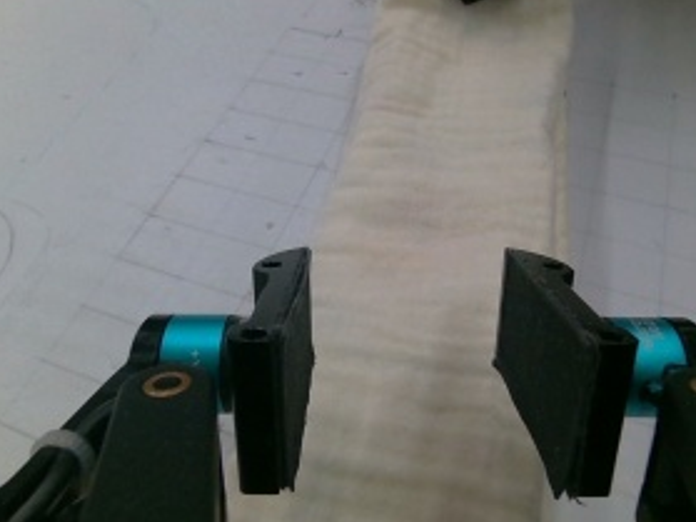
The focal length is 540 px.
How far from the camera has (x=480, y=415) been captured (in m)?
0.144

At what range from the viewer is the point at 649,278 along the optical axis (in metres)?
0.167

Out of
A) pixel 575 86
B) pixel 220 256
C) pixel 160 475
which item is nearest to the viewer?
pixel 160 475

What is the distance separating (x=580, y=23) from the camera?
0.248 metres

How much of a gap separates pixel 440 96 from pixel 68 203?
0.495 ft

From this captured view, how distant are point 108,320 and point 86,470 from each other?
0.369 ft

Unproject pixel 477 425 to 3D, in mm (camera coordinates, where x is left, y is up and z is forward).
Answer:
(-34, -44, 142)

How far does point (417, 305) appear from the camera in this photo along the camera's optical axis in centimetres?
16.6

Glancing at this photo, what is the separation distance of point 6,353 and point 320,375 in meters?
0.095

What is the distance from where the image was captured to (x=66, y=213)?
0.194 metres

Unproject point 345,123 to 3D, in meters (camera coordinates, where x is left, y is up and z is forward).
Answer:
(0.001, 0.055, 0.219)

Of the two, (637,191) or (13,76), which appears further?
(13,76)

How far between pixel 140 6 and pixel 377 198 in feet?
0.601

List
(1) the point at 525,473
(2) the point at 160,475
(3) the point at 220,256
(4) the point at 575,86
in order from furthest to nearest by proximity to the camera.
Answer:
(4) the point at 575,86, (3) the point at 220,256, (1) the point at 525,473, (2) the point at 160,475

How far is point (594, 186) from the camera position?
0.628 ft

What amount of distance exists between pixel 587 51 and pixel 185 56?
0.181 meters

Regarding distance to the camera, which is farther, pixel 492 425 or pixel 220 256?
pixel 220 256

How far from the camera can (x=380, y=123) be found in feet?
0.714

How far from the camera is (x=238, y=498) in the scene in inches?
5.28

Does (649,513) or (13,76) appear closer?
(649,513)

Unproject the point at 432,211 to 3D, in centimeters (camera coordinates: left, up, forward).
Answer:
(-3.0, 1.7, 18.9)

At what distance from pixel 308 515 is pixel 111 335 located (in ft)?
0.262

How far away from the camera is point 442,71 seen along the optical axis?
0.235m
